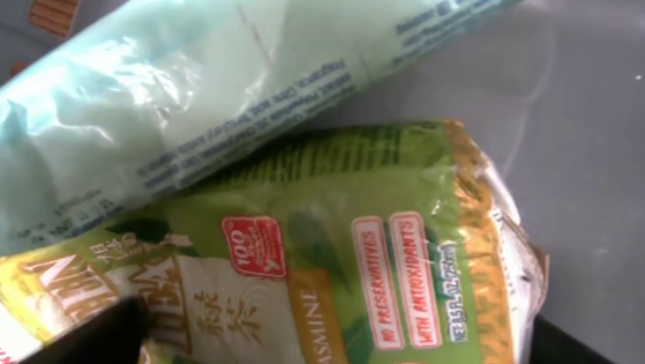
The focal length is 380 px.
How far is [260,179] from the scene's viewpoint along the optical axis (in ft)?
0.237

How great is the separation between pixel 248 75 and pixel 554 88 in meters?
0.088

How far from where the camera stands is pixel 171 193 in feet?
0.230

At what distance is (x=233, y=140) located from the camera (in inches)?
2.58

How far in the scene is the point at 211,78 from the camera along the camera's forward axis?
62 mm

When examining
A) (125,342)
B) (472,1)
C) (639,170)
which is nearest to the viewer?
(472,1)

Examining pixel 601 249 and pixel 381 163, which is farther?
pixel 601 249

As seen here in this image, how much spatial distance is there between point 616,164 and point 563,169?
0.041 ft

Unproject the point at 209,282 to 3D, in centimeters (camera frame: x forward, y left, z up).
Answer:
(7.6, 2.3, -2.1)

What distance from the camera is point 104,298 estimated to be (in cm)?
8.2

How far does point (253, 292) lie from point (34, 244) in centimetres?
4.3

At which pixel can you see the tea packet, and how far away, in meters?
[316, 289], 0.070 meters

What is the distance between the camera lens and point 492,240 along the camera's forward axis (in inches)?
2.48

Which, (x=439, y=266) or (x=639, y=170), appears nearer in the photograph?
(x=439, y=266)

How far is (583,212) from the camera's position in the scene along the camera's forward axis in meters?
0.103

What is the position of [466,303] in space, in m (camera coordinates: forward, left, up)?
(0.065, -0.025, -0.021)

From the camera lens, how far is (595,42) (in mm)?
103
